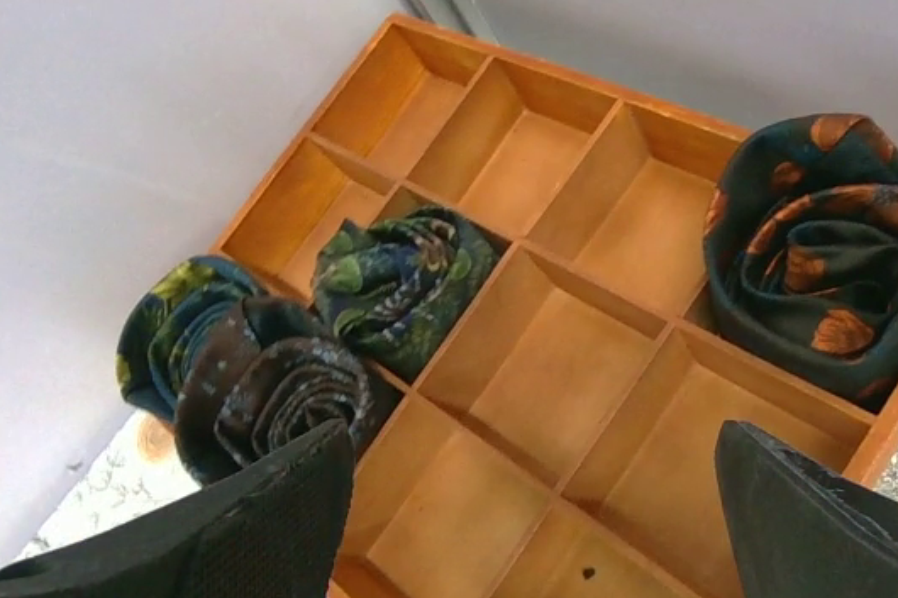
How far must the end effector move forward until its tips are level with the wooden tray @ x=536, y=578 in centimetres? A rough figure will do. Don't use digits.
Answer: Four centimetres.
